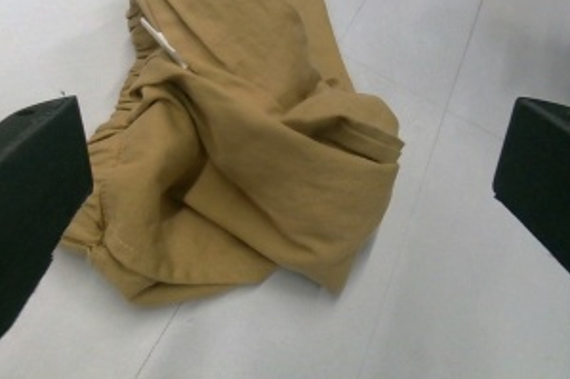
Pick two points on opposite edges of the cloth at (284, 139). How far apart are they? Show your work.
Physical span ≈ 15.0 cm
Edges: (118, 102), (399, 165)
Span in pixels = √((399 - 118)² + (165 - 102)²) = 288 px
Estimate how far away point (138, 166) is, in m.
0.18
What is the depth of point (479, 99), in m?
0.31
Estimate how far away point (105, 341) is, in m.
0.18
